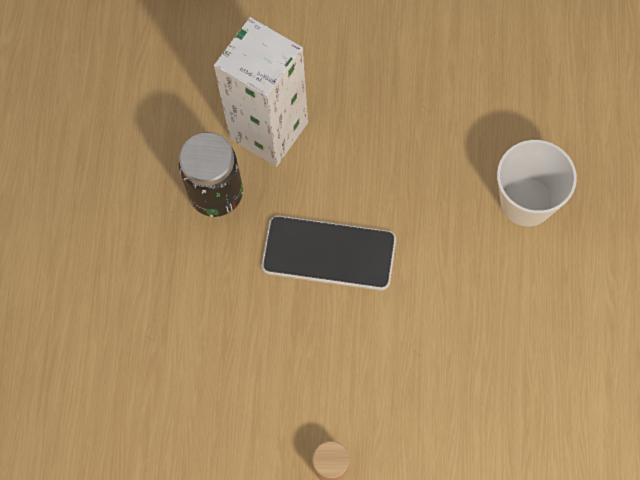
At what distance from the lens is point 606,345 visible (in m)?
1.426

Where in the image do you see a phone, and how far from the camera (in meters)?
(329, 252), 1.461 meters

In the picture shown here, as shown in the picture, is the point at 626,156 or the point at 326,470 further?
the point at 626,156

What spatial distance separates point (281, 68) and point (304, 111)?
157 millimetres

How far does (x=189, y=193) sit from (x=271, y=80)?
0.623 feet

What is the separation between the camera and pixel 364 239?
4.807 ft

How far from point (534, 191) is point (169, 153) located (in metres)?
0.443

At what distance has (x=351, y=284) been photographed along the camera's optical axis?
1448mm

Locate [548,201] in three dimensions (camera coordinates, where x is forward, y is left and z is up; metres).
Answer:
(1.481, -0.272, 0.046)

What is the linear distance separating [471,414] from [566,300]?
0.176 meters

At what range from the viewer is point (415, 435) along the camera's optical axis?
1.397 metres

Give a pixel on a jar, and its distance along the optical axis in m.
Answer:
(210, 174), 1.382 m

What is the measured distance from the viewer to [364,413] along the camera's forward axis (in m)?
1.406

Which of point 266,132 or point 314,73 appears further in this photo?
point 314,73

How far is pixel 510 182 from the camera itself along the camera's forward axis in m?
1.484

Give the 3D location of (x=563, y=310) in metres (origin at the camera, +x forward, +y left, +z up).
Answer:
(1.441, -0.282, -0.082)

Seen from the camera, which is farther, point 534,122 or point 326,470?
point 534,122

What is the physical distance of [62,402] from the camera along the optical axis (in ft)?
4.650

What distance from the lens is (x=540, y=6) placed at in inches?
61.84
